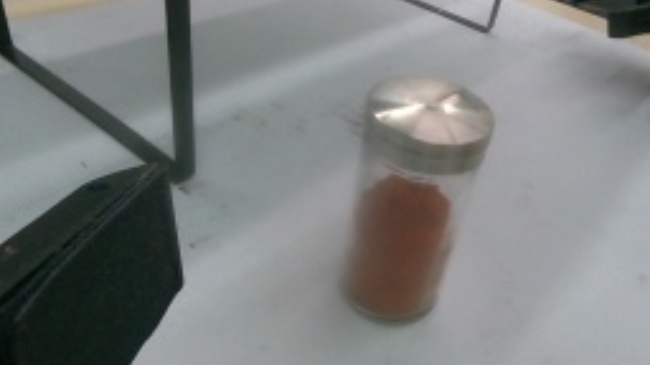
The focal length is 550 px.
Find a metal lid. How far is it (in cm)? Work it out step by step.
Location: (427, 117)
Opposite edges: (366, 126), (491, 126)
Size in the image = 491 - 366 = 125 px
Physical size ≈ 4.6 cm
Distance = focal length · physical size / size in the image = 550 · 4.6 / 125 = 20.2 cm
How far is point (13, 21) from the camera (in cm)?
41.7
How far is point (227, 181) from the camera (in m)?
0.31
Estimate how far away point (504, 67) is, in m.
0.50
